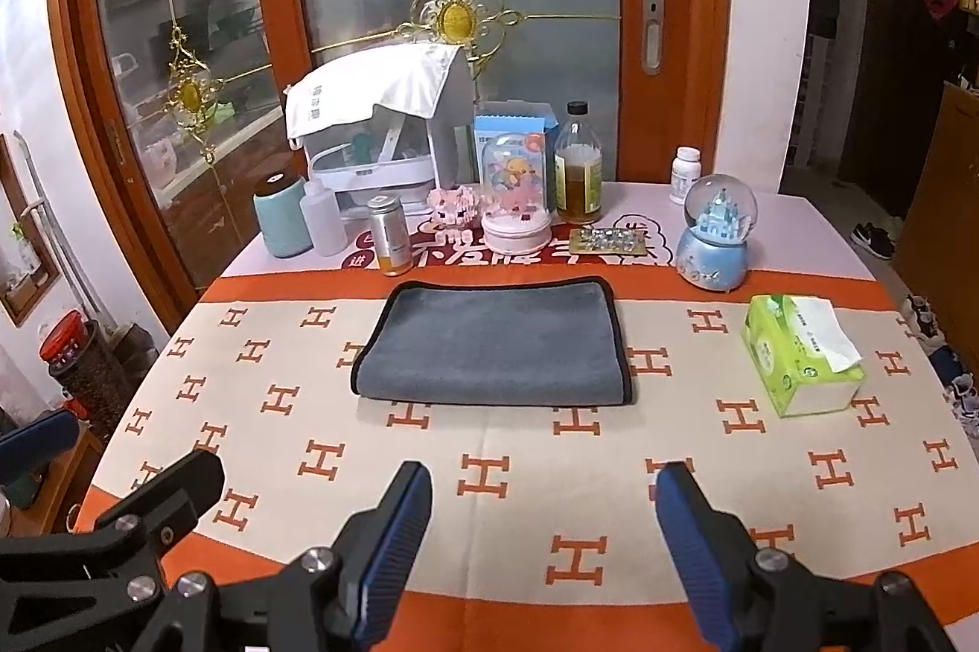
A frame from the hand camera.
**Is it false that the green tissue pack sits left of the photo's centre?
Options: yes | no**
yes

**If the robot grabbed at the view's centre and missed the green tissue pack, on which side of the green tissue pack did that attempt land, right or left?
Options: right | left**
left

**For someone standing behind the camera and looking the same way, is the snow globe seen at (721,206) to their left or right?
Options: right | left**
right

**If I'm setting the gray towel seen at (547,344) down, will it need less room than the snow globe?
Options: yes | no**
no

